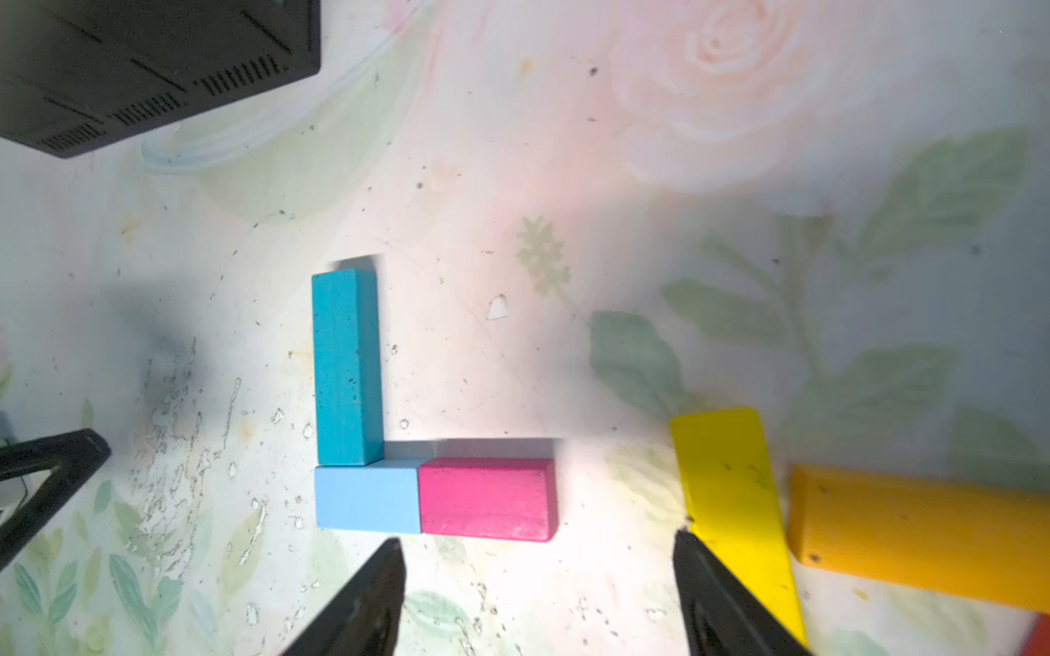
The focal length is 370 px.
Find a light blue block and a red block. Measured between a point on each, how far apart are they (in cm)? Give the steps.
Light blue block: pixel (348, 384), depth ≈ 17.9 cm
Red block: pixel (483, 497), depth ≈ 15.6 cm
Offset across the image ≈ 8.0 cm
Depth offset = 17.9 − 15.6 = 2.3 cm
Straight-line distance = √(offset across the image² + depth offset²) = √(8.0² + 2.3²) = 8.3 cm
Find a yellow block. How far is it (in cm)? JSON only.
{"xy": [953, 538], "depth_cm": 11.1}
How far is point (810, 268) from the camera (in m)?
0.135
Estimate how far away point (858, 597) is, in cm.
12.9
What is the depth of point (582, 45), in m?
0.165
